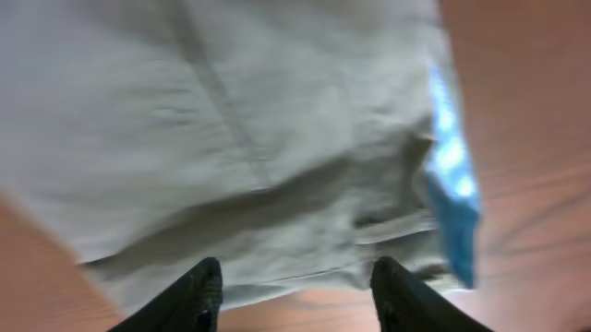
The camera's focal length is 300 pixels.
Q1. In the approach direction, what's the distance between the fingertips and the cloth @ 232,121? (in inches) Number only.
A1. 4.7

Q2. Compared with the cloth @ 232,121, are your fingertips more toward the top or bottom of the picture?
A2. bottom

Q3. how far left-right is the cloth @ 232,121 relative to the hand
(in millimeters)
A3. left: 42

